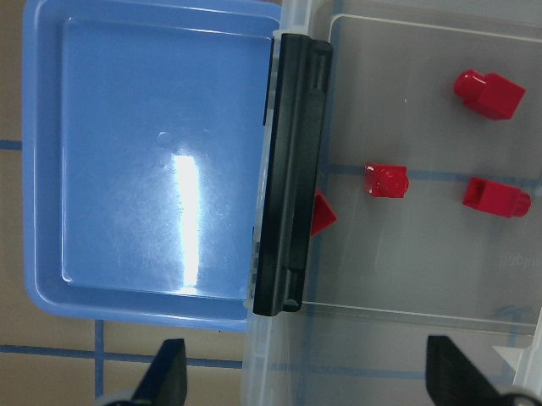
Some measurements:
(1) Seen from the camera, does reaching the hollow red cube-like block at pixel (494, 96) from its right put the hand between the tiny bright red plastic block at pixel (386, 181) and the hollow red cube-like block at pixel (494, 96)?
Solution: no
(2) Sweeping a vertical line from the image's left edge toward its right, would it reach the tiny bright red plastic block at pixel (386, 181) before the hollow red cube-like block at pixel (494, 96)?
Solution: yes
